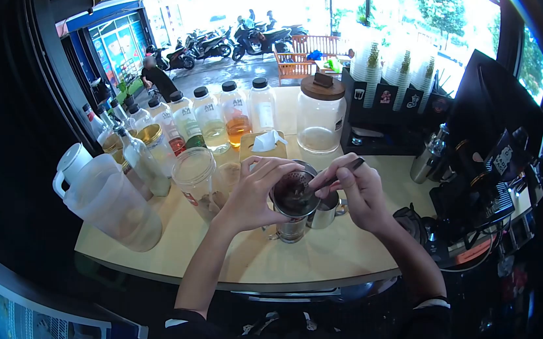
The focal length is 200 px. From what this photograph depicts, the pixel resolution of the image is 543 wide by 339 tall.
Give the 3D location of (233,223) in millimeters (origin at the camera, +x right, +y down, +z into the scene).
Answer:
(-55, 79, 284)

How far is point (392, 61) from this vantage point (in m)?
0.445

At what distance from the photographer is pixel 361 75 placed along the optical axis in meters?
0.474

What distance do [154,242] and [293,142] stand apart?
1.744 feet

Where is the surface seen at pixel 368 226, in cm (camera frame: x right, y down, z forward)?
(12.4, 7.0, 22.5)

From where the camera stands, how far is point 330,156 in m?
0.623

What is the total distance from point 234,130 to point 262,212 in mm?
430

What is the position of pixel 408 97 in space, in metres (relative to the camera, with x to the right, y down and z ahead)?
(0.410, -0.218, 0.469)

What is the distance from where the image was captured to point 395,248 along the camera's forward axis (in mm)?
235

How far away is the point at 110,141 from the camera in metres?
0.555

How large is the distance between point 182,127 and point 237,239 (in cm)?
42.1

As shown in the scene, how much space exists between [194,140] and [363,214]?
1.964 feet

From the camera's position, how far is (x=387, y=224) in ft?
0.727

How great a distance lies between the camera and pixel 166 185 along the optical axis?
22.25 inches

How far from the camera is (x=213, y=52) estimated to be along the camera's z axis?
5.347m

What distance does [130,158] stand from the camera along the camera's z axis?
445 millimetres
